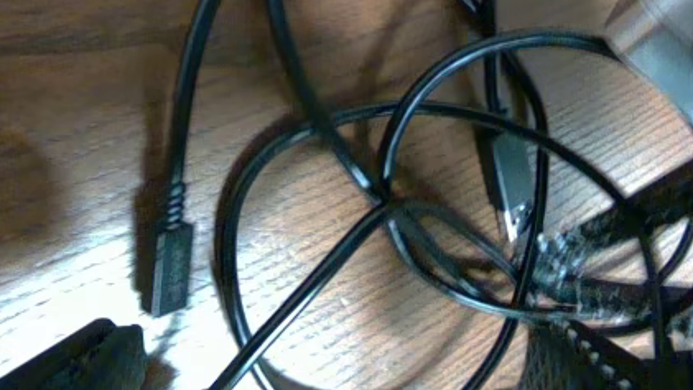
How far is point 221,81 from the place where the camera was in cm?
12.7

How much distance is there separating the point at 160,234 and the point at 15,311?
0.110 feet

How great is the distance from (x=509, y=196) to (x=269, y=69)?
0.087 meters

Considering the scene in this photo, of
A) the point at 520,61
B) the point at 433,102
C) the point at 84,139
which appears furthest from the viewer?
the point at 520,61

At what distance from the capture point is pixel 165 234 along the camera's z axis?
12.2 cm

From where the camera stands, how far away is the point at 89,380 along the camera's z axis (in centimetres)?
8.4

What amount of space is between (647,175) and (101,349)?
223mm

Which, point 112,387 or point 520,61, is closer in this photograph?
point 112,387

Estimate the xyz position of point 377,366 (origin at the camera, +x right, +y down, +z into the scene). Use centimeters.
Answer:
(1.0, 5.3, 17.1)

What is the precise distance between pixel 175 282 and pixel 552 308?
4.92 inches

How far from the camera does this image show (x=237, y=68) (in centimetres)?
12.8

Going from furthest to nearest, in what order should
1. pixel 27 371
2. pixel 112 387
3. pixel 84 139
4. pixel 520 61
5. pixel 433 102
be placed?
pixel 520 61 → pixel 433 102 → pixel 84 139 → pixel 112 387 → pixel 27 371

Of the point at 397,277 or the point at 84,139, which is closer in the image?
the point at 84,139

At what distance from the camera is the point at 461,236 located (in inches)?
6.89

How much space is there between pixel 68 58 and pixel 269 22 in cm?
4.6

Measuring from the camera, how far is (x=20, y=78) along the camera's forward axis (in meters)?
0.106

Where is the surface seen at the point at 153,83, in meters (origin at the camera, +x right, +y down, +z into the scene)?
(-0.044, -0.025, 0.119)

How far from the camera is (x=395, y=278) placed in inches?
6.60

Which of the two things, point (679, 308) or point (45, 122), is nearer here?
point (45, 122)

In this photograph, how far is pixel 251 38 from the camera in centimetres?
12.8

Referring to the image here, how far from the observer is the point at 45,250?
4.53 inches

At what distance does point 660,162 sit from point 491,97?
4.42 inches

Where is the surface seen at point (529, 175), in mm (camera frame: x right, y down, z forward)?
(60, -7, 175)
